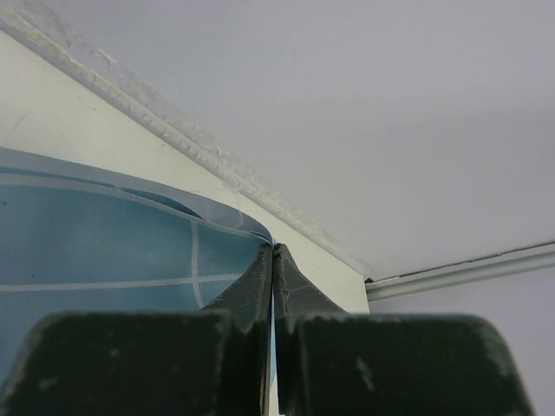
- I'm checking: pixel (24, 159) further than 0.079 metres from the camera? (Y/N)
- Y.
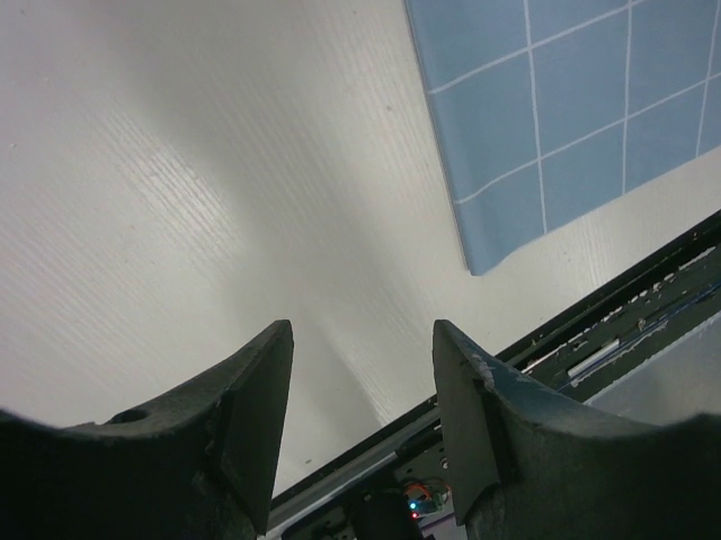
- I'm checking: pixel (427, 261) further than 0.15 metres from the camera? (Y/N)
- Y.
